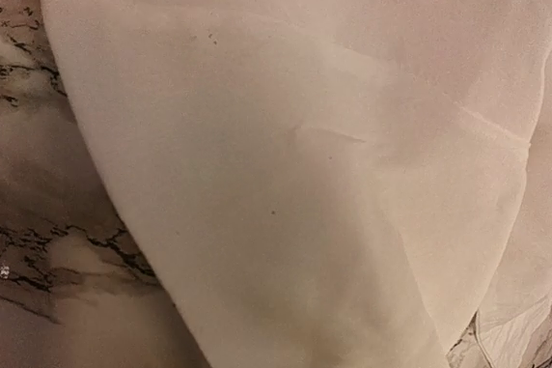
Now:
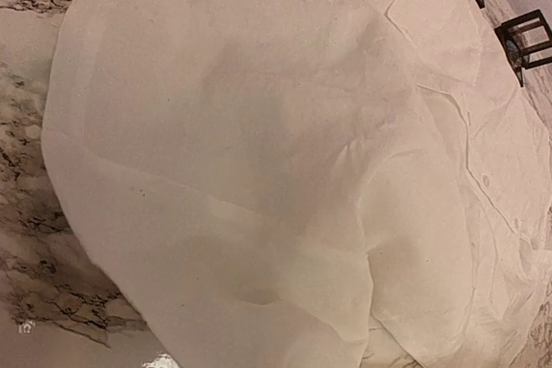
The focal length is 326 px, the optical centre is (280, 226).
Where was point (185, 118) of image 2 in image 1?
out of view
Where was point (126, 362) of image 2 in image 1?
[88, 348]
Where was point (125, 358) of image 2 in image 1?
[86, 341]
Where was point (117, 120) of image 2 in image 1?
out of view
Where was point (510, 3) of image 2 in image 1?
out of view
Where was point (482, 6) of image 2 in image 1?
out of view
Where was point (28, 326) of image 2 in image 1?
out of view
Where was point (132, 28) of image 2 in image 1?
out of view
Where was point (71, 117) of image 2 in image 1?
out of view
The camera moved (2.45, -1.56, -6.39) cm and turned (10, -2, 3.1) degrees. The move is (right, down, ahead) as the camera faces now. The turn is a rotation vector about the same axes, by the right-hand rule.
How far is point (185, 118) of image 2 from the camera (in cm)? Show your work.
Match in image 1: out of view, so can't triangulate
Depth ≈ 14.4 cm
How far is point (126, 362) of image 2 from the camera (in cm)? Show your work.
Match in image 1: (88, 348)
Lens distortion: too large to triangulate
Depth ≈ 13.3 cm
